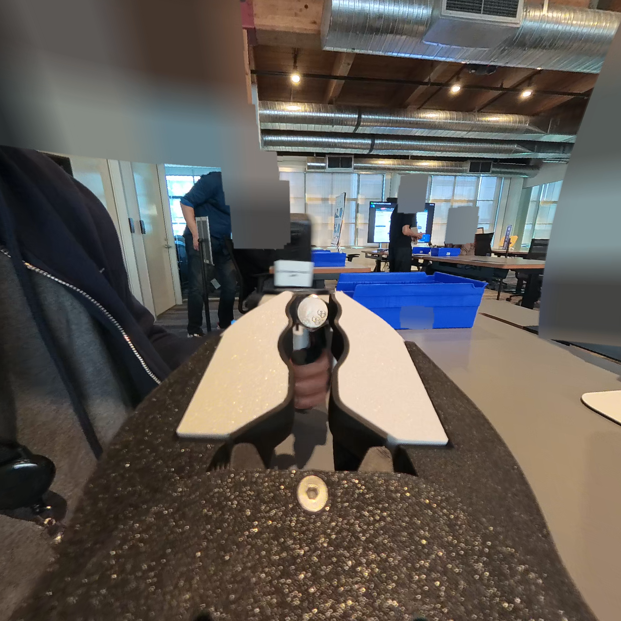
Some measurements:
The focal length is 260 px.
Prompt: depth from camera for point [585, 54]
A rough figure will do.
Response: I'd say 2.4 metres.

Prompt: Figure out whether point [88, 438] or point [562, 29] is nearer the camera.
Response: Pretty sure it's point [88, 438].

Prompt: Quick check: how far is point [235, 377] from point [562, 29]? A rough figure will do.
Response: Best guess: 3.9 metres.

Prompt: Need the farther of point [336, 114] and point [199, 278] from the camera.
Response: I'd go with point [336, 114].

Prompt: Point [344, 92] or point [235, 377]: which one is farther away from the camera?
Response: Point [344, 92] is further away.

